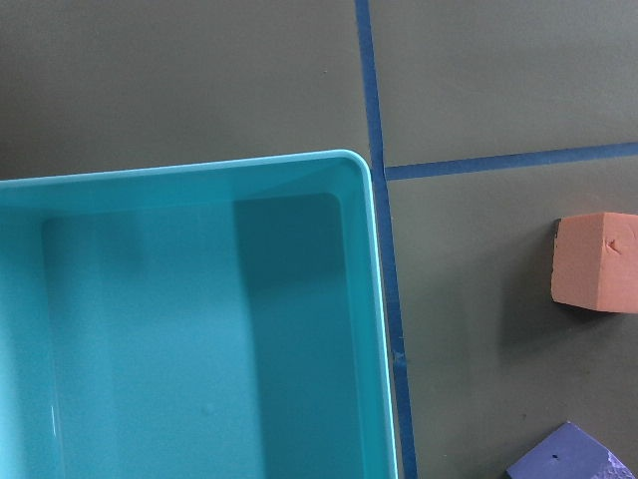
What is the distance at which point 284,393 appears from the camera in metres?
0.339

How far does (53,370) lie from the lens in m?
0.338

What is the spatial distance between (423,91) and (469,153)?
2.23 inches

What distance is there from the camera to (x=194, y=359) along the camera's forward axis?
0.339m

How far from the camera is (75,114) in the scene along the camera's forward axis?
34.1 cm

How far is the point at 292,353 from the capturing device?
0.339 m

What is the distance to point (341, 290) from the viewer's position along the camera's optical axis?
340mm

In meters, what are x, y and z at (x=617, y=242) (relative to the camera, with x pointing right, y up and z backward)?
(0.183, 0.000, -0.284)

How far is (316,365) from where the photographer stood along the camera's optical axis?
340 millimetres

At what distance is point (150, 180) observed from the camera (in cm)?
25.2

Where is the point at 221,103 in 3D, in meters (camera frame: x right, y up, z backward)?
(-0.072, 0.102, -0.341)

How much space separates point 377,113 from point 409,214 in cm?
7.8

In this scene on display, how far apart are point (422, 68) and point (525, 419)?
0.886 ft

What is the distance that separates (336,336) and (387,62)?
0.673 ft

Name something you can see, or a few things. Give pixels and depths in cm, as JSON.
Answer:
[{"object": "teal tray", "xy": [200, 168], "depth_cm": 24.0}]
